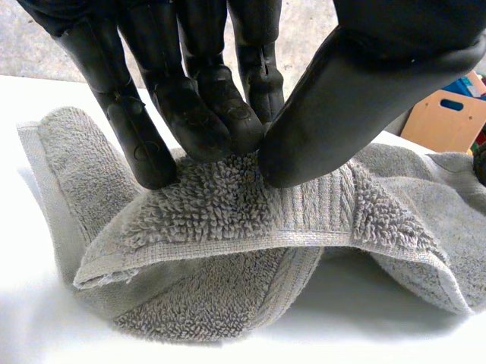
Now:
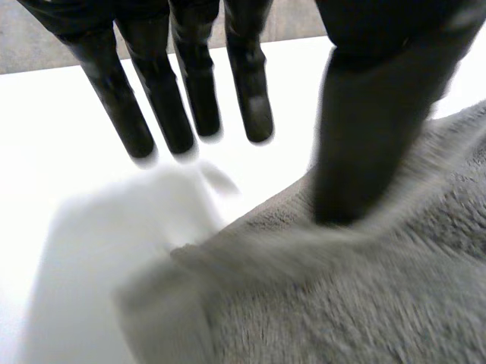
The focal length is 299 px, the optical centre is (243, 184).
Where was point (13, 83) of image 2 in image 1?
out of view
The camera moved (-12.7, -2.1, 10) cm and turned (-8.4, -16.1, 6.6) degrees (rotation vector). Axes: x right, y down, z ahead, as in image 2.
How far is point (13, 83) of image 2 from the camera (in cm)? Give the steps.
Match in image 1: out of view, so can't triangulate
Estimated depth: about 41.0 cm
